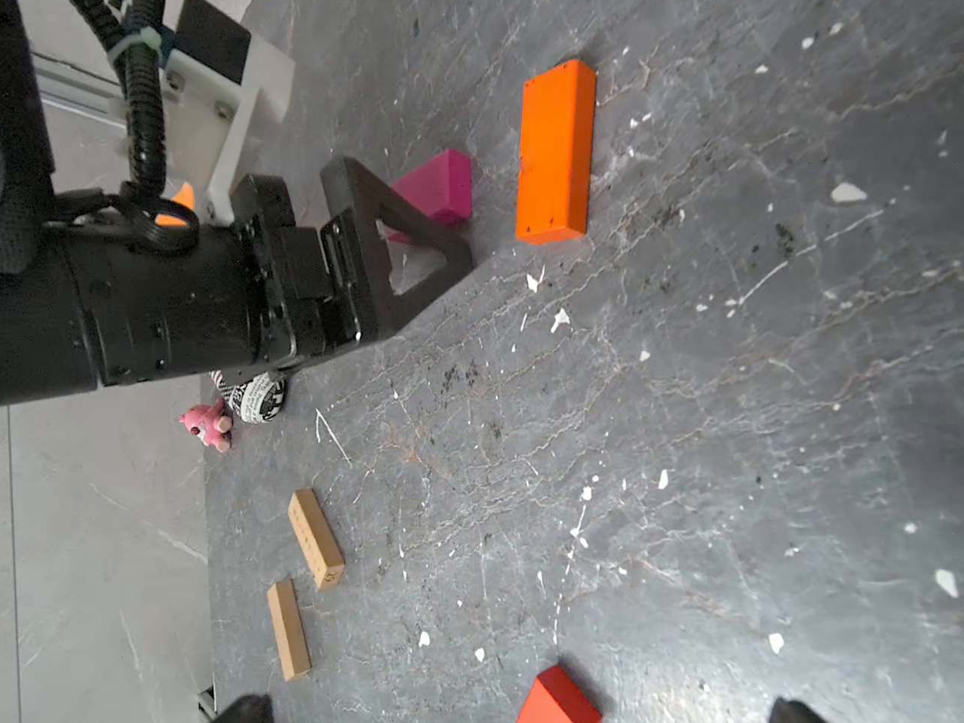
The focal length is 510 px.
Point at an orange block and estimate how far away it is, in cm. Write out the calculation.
Position in the image: (556, 146)
Endpoints: (521, 150), (591, 154)
Size in pixels = sqrt((591 - 521)^2 + (154 - 150)^2) = 70 px
Real size: about 3.1 cm
Depth = focal length * real size / size in pixels = 510 * 3.1 / 70 = 22.6 cm
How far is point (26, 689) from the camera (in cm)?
57.7
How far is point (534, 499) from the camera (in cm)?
24.0
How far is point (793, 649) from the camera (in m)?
0.163
